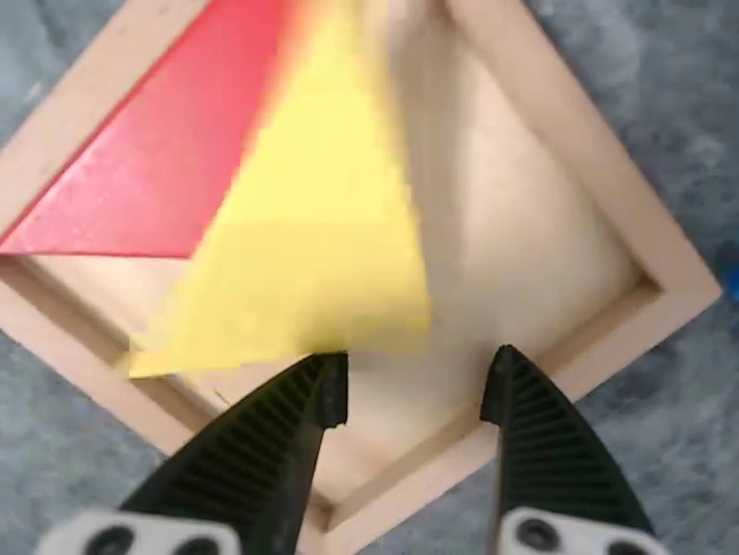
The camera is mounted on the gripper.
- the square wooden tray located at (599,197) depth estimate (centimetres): 11.3
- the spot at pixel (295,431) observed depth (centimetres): 9.8
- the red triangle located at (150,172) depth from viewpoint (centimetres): 11.0
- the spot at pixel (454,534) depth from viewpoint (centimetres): 15.4
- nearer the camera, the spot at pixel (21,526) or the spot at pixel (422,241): spot at pixel (422,241)
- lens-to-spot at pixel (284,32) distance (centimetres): 10.1
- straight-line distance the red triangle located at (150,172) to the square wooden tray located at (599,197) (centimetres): 9.5
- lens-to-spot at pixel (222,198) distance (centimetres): 11.3
